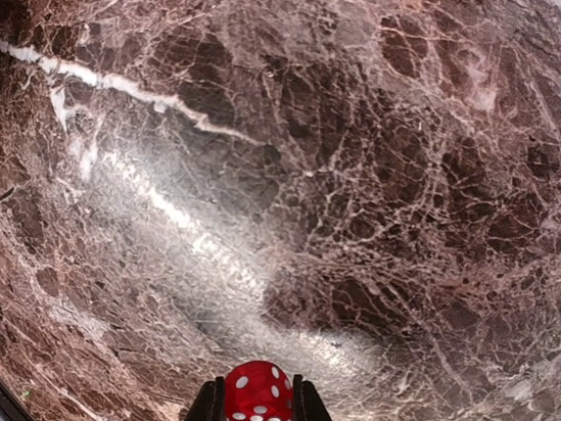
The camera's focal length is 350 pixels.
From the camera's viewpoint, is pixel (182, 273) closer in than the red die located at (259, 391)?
No.
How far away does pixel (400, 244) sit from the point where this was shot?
That's 10.5 cm.
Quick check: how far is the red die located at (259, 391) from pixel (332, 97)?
I'd say 8.6 cm.
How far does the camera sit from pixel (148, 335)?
13.1 cm.
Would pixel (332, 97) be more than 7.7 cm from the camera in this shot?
Yes.
